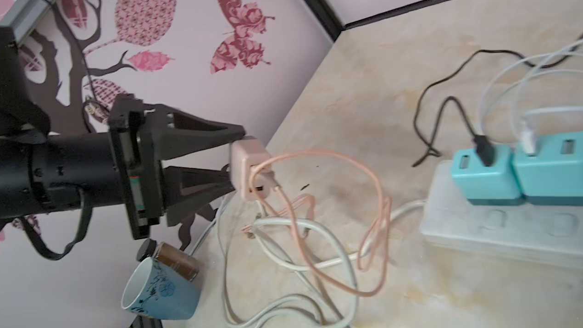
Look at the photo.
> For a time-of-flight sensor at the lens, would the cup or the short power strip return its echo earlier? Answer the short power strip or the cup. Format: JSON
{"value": "the short power strip"}
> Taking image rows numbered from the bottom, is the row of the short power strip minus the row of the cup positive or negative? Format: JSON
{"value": "positive"}
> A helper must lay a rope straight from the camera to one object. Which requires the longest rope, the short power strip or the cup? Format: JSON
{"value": "the cup"}
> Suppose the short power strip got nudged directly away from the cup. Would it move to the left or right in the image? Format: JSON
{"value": "right"}
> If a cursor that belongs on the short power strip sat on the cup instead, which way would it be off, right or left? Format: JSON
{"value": "left"}
